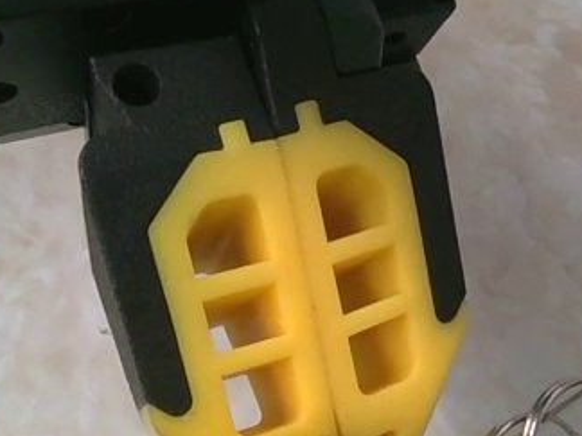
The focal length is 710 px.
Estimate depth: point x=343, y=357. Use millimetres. 102
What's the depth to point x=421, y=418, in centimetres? 10.7
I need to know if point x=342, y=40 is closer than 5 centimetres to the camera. nope
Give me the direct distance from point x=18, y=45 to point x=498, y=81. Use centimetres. 37.1
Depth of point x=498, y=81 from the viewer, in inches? 16.7
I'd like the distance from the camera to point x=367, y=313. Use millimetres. 103
